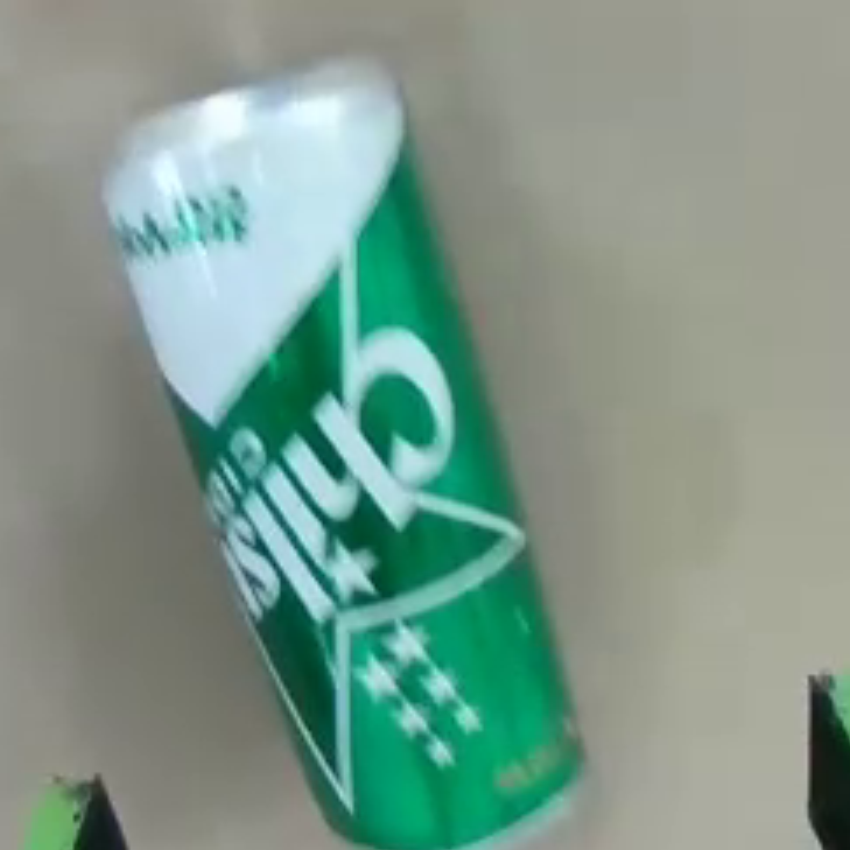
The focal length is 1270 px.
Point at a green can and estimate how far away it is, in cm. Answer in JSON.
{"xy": [344, 463], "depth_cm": 19.7}
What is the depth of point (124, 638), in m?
0.250
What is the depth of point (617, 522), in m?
0.260
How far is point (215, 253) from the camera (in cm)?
19.0
